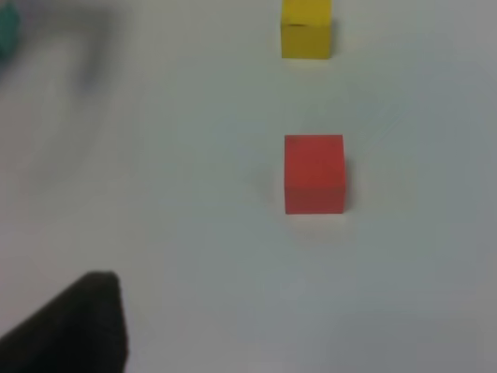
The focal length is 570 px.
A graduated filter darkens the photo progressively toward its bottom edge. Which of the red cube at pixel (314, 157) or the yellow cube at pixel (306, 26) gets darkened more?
the red cube

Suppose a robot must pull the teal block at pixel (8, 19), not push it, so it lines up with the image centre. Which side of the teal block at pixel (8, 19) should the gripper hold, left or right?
right

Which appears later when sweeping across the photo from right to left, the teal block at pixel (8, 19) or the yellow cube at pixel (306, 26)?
the teal block

